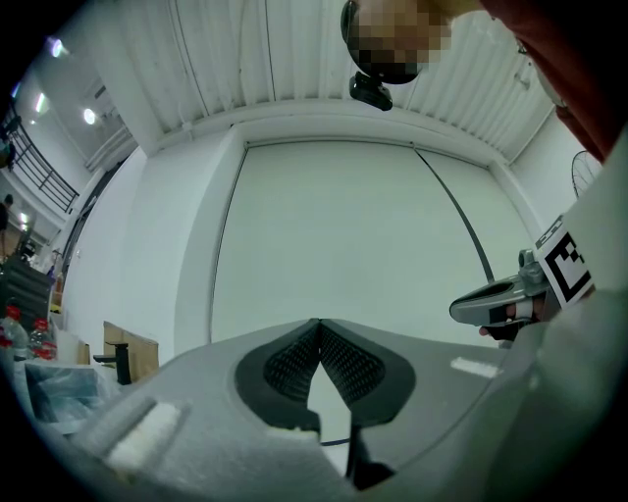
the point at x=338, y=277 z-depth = 66.8 centimetres
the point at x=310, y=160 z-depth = 103.9 centimetres
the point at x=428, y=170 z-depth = 106.7 centimetres
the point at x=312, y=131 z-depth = 115.3 centimetres
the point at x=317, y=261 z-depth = 70.2 centimetres
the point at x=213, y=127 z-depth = 100.8 centimetres
